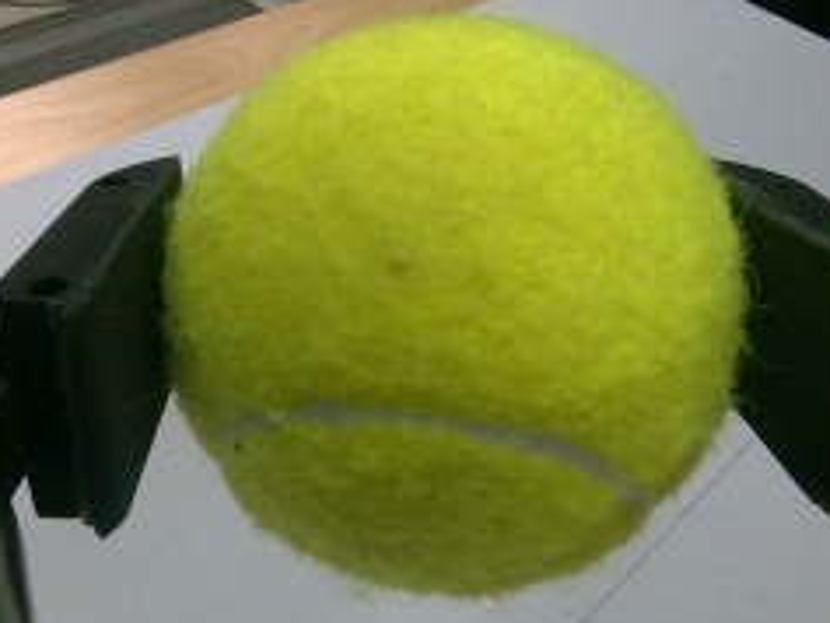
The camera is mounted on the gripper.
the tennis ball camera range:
58 millimetres.
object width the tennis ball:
54 millimetres.
